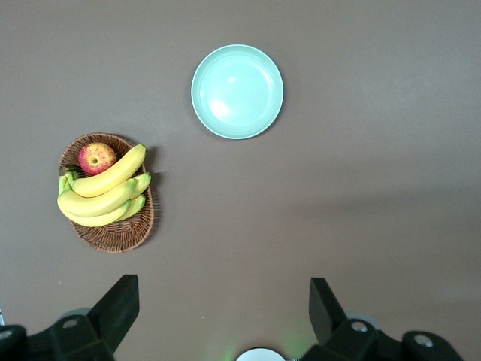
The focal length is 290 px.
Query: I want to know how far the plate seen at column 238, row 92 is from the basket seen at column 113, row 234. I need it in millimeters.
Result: About 448mm.
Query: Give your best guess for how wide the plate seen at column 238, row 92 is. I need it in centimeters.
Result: Just about 20.0cm.
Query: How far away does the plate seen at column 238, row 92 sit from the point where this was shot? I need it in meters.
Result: Maybe 0.647m.
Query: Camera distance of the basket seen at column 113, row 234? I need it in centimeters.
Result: Its depth is about 70.2cm.
